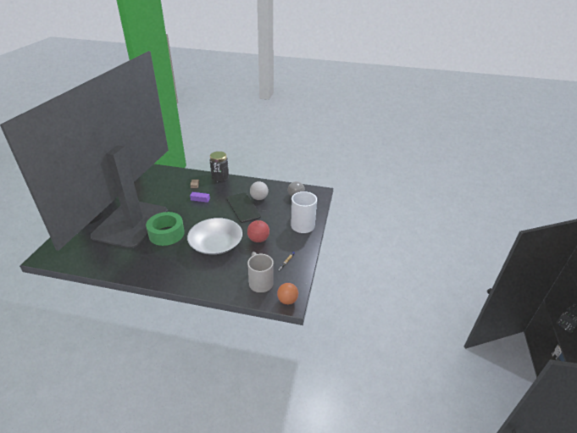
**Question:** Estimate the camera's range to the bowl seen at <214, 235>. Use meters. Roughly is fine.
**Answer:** About 1.3 meters.

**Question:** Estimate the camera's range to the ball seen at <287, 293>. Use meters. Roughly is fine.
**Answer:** About 1.0 meters.

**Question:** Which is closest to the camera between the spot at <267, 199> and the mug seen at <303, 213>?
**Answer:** The mug seen at <303, 213>.

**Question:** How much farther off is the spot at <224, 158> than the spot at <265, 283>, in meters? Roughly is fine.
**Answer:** About 0.4 meters.

